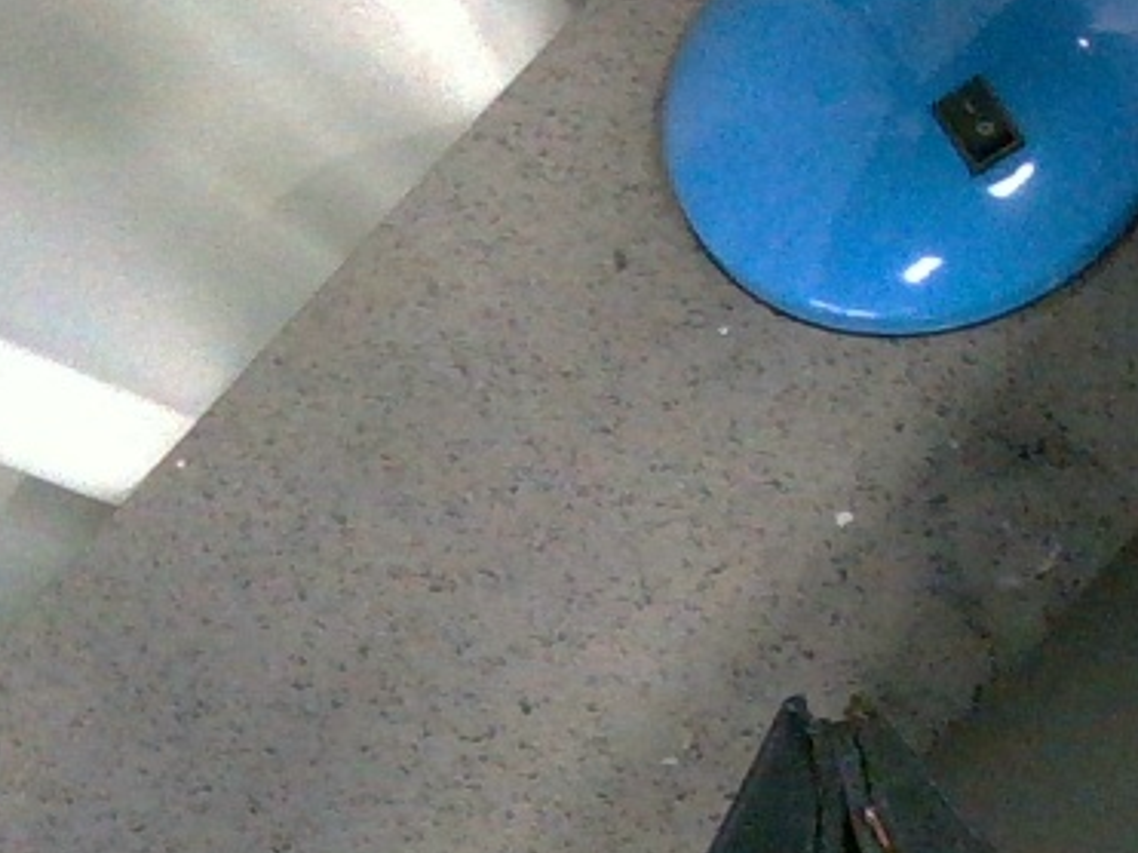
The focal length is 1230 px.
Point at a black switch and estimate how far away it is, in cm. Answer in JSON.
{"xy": [983, 130], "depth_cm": 30.2}
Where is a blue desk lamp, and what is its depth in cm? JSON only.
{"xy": [927, 99], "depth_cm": 31.4}
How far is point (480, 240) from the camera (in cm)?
37.6
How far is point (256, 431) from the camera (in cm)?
37.8
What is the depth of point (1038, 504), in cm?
30.0
